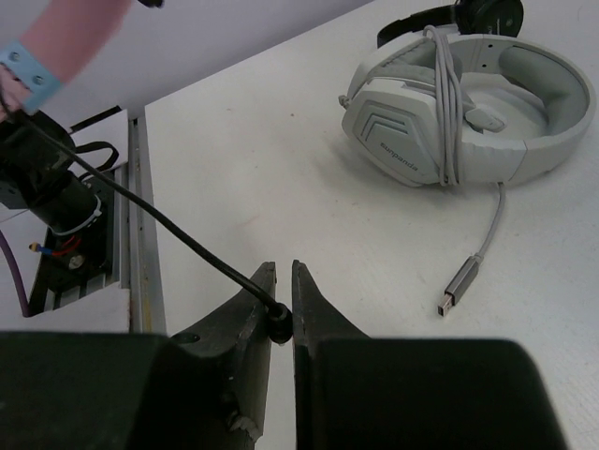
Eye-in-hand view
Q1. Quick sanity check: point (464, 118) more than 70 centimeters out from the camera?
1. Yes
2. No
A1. 2

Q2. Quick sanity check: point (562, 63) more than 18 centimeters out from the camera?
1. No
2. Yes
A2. 2

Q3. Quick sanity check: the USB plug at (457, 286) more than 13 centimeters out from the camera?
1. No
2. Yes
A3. 2

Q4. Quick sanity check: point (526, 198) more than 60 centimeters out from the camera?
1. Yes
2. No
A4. 2

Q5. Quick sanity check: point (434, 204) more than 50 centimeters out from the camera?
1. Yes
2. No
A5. 2

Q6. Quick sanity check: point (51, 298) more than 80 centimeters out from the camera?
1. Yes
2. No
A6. 2

